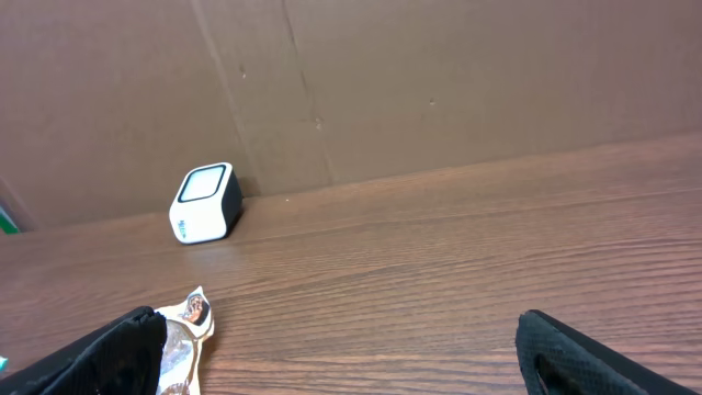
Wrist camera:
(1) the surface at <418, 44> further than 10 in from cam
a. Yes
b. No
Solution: a
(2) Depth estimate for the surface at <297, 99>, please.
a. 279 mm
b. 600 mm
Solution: b
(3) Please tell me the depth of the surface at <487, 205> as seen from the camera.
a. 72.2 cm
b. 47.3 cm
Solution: b
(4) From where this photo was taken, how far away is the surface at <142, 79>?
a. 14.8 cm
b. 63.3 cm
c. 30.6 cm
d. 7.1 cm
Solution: b
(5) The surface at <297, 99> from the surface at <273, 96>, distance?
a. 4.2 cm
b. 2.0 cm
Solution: a
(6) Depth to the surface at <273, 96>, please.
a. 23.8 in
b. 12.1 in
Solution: a
